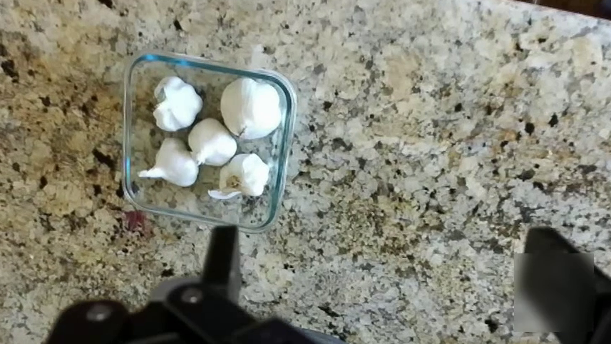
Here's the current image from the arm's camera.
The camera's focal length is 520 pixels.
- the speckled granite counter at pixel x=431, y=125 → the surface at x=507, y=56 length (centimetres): 9
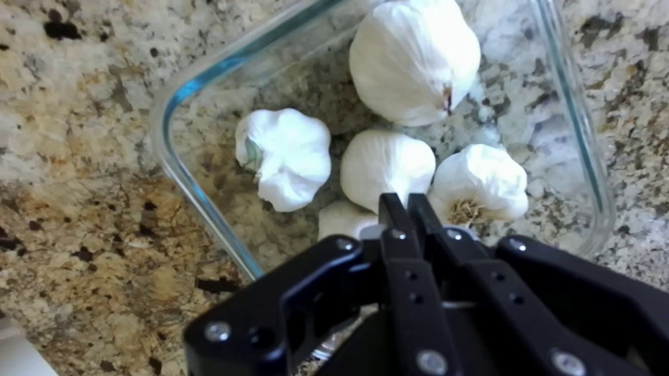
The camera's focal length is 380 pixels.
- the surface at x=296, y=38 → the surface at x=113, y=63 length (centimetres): 10
